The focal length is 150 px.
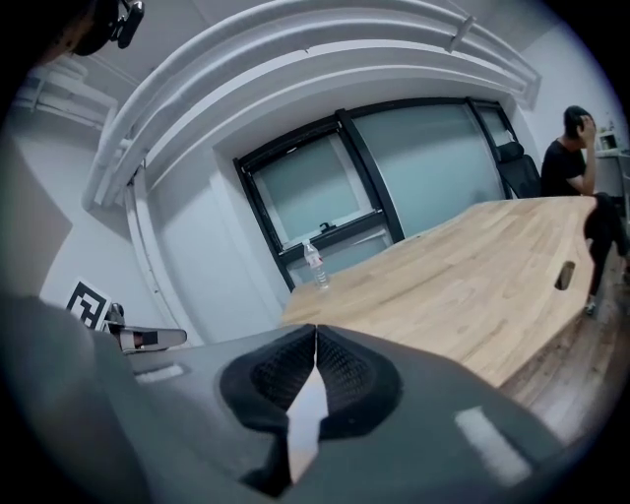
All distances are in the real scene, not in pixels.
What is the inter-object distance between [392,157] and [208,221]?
1471mm

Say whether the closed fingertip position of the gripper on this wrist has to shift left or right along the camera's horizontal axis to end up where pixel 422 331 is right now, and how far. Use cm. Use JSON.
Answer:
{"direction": "right", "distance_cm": 20.6}

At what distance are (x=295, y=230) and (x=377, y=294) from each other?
89.4cm

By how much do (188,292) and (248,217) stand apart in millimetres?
790

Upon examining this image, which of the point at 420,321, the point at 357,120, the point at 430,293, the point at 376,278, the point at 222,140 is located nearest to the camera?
the point at 420,321

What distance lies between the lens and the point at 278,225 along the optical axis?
1185mm

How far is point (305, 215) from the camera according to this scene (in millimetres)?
1159

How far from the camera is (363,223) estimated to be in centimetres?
108.8

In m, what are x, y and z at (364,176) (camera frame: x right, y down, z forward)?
(0.373, -0.576, 1.037)

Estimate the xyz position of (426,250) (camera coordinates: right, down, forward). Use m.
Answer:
(0.451, -0.006, 0.524)

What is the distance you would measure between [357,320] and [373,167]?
1.056 m

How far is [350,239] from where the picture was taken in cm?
115.2

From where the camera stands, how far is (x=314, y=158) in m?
1.082

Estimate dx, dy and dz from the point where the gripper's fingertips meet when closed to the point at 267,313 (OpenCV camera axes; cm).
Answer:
(-31.8, 35.9, 82.0)

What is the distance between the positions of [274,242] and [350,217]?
2.082 ft

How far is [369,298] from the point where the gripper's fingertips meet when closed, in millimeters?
362

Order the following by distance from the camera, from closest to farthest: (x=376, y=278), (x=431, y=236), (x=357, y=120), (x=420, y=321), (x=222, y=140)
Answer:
(x=420, y=321) → (x=376, y=278) → (x=431, y=236) → (x=222, y=140) → (x=357, y=120)

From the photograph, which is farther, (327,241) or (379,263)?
(327,241)

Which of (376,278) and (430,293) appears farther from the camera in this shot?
(376,278)

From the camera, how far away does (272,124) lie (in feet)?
2.731

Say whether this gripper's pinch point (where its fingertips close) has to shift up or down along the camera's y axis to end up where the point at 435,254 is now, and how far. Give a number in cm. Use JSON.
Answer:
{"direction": "up", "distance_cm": 4.4}

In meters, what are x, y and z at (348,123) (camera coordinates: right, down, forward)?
(0.255, -0.991, 0.924)

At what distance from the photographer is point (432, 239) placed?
1.937ft

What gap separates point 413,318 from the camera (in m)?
0.264

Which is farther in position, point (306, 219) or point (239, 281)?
point (306, 219)

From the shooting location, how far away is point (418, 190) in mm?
1051

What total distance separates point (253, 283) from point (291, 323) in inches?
20.70
